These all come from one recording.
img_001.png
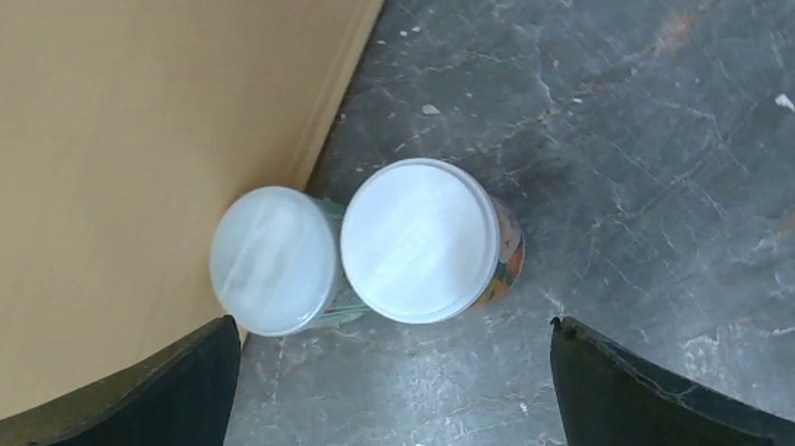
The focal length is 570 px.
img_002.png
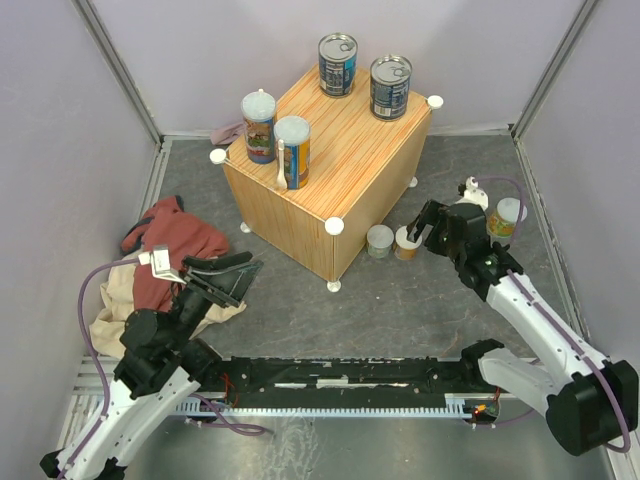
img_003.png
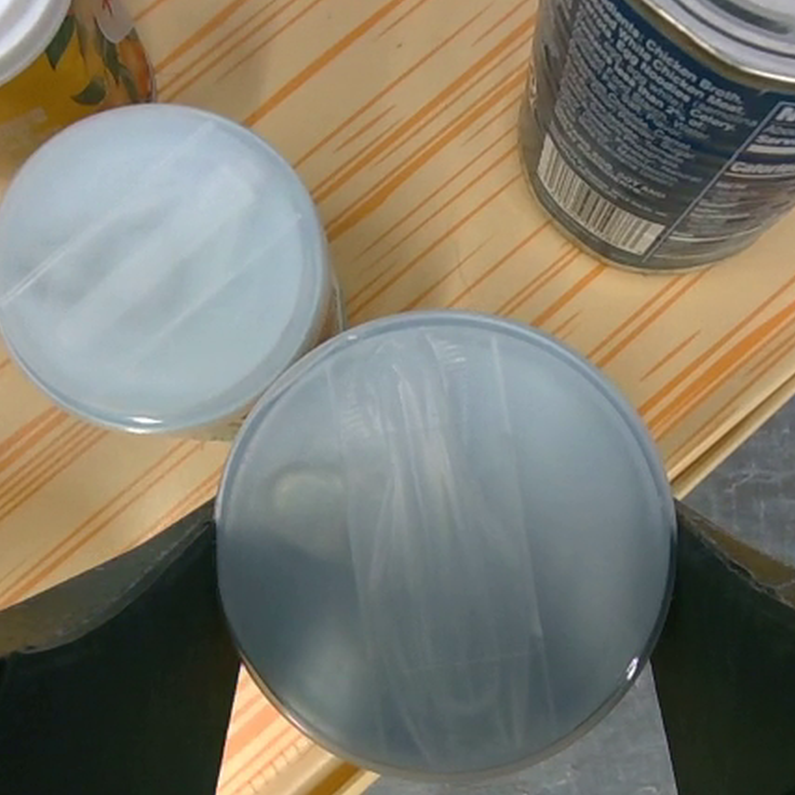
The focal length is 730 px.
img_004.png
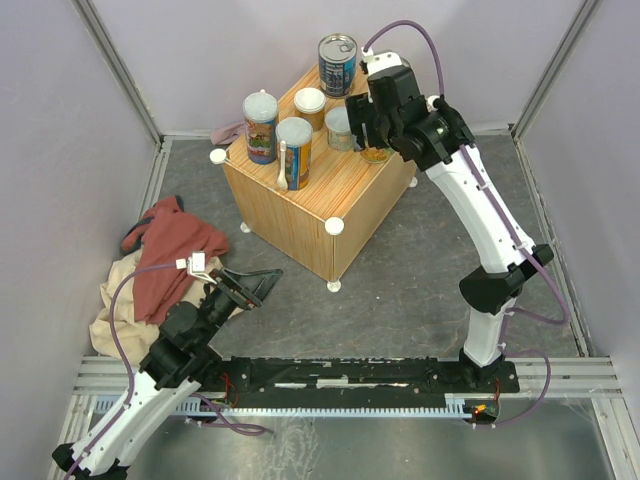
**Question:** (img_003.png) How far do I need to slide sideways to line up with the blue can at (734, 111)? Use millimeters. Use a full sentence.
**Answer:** With respect to the gripper tips, the lateral displacement of the blue can at (734, 111) is 49 millimetres right.

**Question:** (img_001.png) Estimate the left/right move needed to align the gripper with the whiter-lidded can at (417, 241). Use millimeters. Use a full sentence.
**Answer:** Laterally, the whiter-lidded can at (417, 241) lies away from the gripper tips by 9 millimetres right.

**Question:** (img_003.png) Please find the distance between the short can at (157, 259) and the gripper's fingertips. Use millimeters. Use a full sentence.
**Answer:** The short can at (157, 259) sits 78 millimetres from the gripper's fingertips.

